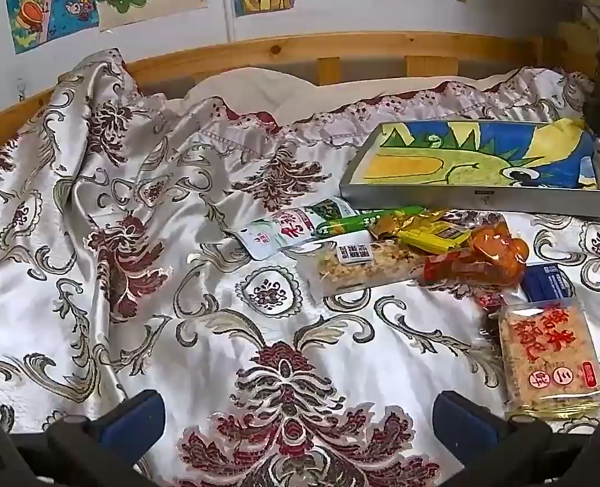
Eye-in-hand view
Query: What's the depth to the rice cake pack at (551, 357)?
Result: approx. 10.4 in
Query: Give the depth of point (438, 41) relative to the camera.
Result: approx. 31.8 in
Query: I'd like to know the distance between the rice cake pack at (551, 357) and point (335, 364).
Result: approx. 6.6 in
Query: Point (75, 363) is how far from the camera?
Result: approx. 11.6 in
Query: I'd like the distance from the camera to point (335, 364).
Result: approx. 12.4 in
